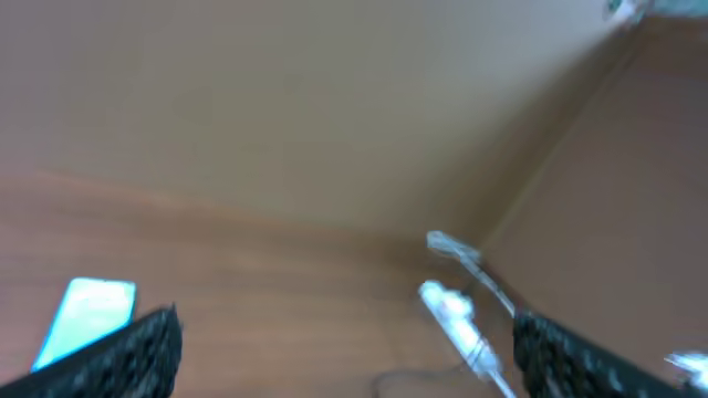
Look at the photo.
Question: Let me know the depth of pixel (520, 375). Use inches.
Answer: Maybe 26.7 in.

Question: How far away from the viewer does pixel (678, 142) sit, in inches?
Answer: Approximately 30.5 in.

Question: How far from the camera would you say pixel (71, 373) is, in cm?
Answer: Approximately 6.0 cm.

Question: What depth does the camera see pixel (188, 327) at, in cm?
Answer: That's 44.3 cm.

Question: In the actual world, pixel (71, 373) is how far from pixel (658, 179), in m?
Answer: ~1.026 m

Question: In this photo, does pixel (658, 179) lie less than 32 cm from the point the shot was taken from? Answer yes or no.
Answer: no

